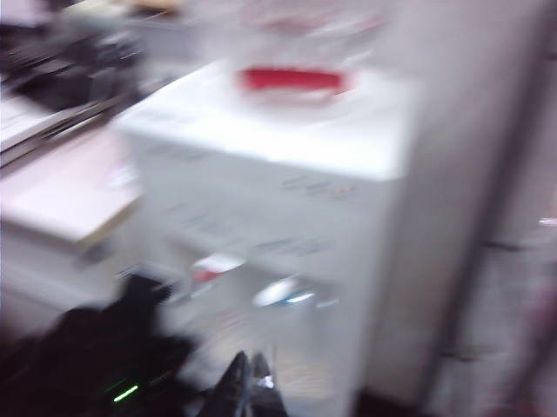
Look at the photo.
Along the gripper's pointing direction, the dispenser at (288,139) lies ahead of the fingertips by 0.309 meters.
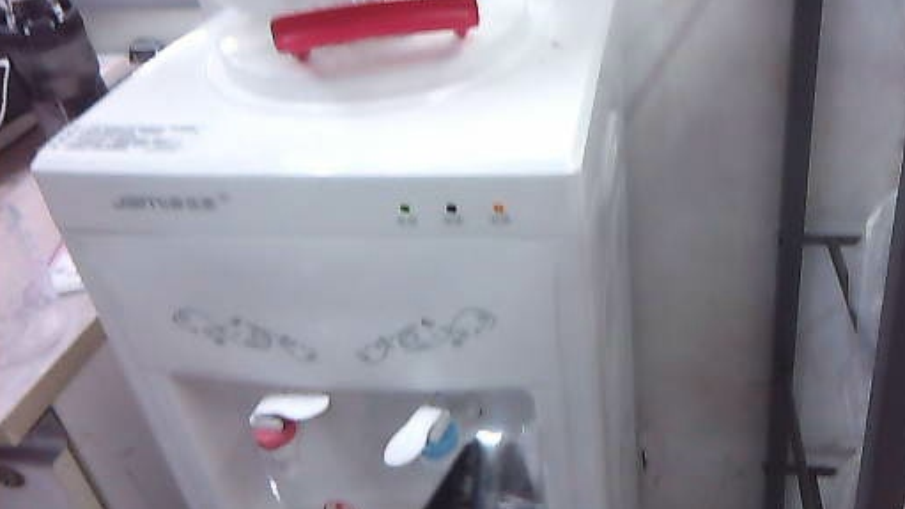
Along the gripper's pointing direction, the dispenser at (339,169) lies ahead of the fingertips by 0.274 meters.
